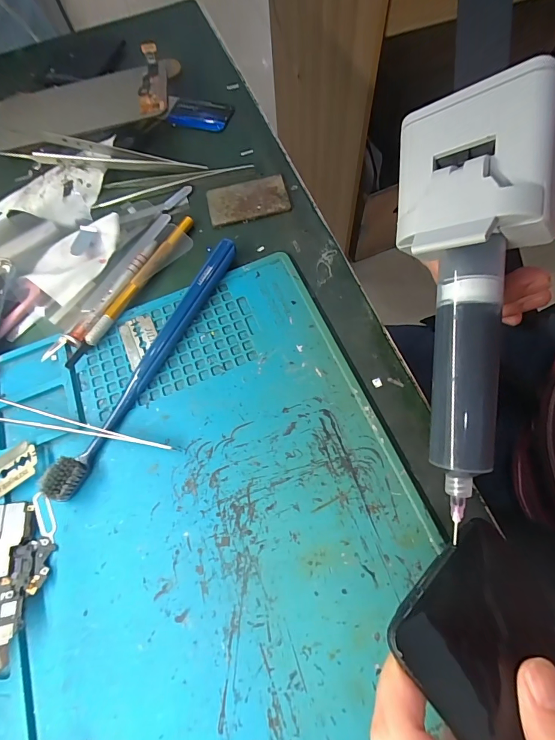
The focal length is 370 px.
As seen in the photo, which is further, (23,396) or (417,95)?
(417,95)

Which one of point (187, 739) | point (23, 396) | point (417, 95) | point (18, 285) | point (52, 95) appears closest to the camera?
point (187, 739)

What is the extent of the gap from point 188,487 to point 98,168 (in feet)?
0.837

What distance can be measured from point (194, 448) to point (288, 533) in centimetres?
7.0

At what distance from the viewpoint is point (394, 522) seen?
191 mm

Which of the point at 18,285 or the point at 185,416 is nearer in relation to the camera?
the point at 185,416

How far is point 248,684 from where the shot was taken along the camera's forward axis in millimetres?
169

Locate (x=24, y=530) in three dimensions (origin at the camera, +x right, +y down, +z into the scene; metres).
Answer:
(-0.133, 0.084, 0.196)

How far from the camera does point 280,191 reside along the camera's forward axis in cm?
28.1

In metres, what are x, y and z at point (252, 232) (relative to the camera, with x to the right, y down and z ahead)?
(-0.018, -0.101, 0.273)

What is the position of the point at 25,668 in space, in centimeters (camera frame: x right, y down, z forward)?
(-11.9, 14.1, 17.5)

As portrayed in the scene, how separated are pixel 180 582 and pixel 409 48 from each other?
836 mm

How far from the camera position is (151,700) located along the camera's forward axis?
16.9 cm

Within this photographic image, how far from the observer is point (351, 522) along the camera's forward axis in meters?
0.192

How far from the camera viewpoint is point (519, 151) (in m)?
0.135

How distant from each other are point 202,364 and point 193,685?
6.35 inches

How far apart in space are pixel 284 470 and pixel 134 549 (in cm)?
8.8

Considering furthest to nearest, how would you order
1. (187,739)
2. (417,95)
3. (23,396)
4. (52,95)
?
(417,95)
(52,95)
(23,396)
(187,739)

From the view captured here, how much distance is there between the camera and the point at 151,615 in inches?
7.18

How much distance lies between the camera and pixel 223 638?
177 millimetres

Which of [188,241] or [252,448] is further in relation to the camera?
[188,241]

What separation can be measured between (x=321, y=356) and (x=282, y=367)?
0.082ft

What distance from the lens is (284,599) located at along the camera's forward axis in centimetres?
18.1
